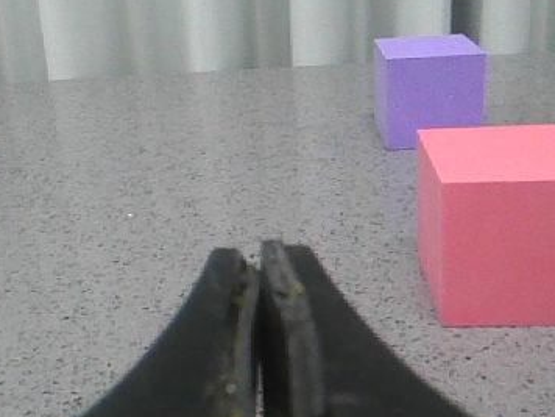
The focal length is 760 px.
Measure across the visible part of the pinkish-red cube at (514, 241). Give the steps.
True span ≈ 8.2 cm
Edges: (514, 125), (514, 325)
Apparent span = 325 - 125 = 200 px
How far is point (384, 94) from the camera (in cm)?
48.5
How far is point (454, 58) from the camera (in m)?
0.467
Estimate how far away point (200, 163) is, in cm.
48.6
